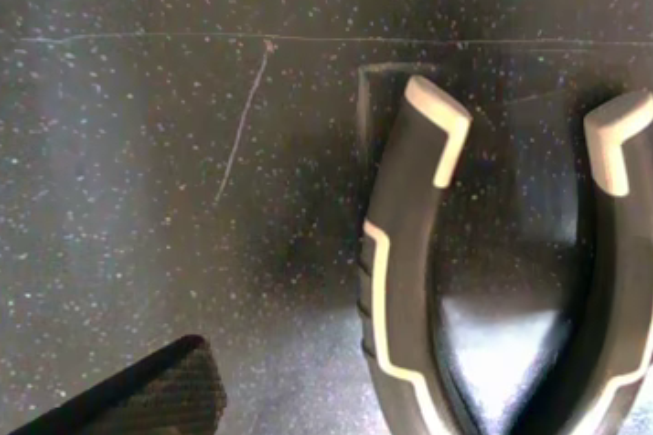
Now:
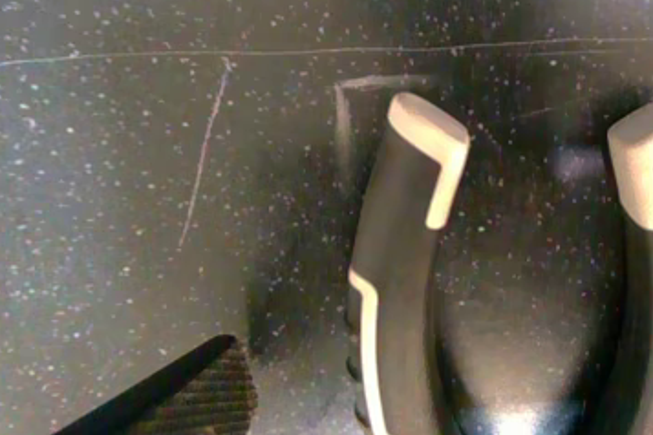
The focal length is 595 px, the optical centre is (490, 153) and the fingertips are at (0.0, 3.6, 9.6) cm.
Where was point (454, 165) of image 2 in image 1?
[459, 135]
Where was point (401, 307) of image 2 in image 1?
[408, 253]
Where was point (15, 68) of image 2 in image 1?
[88, 41]
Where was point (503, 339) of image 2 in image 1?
[488, 293]
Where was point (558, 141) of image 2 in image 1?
[543, 125]
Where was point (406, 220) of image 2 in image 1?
[417, 179]
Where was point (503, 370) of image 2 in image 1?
[488, 319]
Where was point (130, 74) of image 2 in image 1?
[186, 50]
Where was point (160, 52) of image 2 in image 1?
[212, 32]
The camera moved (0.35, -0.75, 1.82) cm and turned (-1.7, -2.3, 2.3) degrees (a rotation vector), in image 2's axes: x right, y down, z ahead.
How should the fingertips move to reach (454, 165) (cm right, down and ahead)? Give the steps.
In image 1: (459, 135)
Lens distortion: small
Without the rotation = (459, 135) rotated by (1.7, 2.3, -2.3) degrees = (482, 118)
Parallax in y = 118 − 165 = -47 px
Pixels from centre = 118 − 153 = -35 px
Depth = (focal length × move down − pixels from centre × move ahead) ÷ parallax = (595 × (-0.75) − (-35) × 1.82) ÷ (-47) = (-446.25 − (-63.7)) ÷ (-47) = -382.55 ÷ (-47) = 8.1 cm
Right of the camera = (x − centre x) × depth ÷ focal length = (454 − 490) × 8.1 ÷ 595 = -0.5 cm
Down from the camera = (y − centre y) × depth ÷ focal length = (165 − 153) × 8.1 ÷ 595 = 0.2 cm
From the fingertips = (right, down, depth) − fingertips = (-0.5, 0.2, 8.1) − (0.0, 3.6, 9.6) = (-0.5, -3.4, -1.5) cm
Between the fingers? no
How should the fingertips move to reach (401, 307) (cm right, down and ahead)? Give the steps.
In image 1: (408, 253)
Lens distortion: small
Without the rotation = (408, 253) rotated by (1.7, 2.3, -2.3) degrees = (436, 237)
Parallax in y = 237 − 307 = -70 px
Pixels from centre = 237 − 153 = 84 px
Depth = (focal length × move down − pixels from centre × move ahead) ÷ parallax = (595 × (-0.75) − 84 × 1.82) ÷ (-70) = (-446.25 − 152.88) ÷ (-70) = -599.13 ÷ (-70) = 8.6 cm
Right of the camera = (x − centre x) × depth ÷ focal length = (401 − 490) × 8.6 ÷ 595 = -1.3 cm
Down from the camera = (y − centre y) × depth ÷ focal length = (307 − 153) × 8.6 ÷ 595 = 2.2 cm
From the fingertips = (right, down, depth) − fingertips = (-1.3, 2.2, 8.6) − (0.0, 3.6, 9.6) = (-1.3, -1.4, -1.0) cm
Between the fingers? maybe
